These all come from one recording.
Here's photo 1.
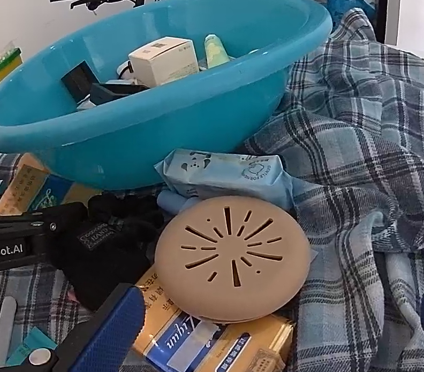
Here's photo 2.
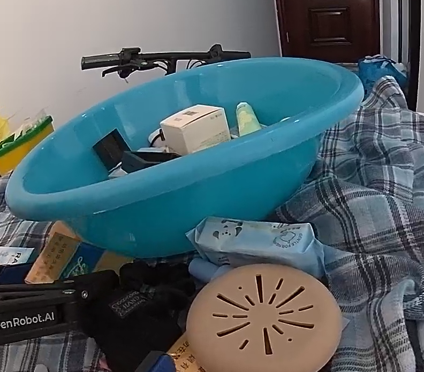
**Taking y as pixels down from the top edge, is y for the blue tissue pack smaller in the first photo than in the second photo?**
yes

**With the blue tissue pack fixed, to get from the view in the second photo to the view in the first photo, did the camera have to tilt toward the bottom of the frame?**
yes

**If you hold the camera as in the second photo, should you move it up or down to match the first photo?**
down

